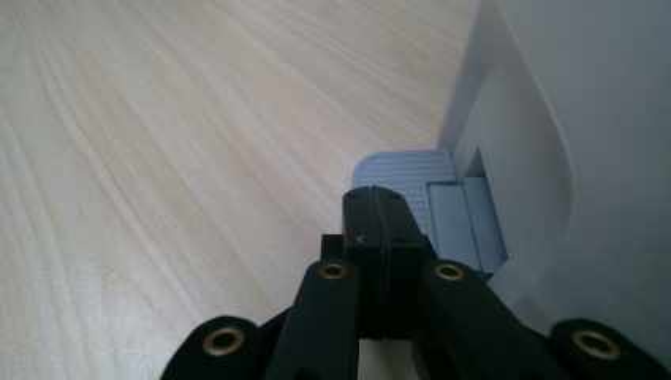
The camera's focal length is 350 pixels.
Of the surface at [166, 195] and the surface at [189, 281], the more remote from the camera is the surface at [166, 195].
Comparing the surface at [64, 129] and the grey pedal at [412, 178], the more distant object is the surface at [64, 129].
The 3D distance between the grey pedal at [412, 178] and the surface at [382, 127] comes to 4.6cm.
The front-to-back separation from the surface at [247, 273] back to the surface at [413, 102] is 6.0cm.
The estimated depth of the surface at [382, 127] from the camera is 16.3cm.
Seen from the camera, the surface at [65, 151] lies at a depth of 14.5cm.
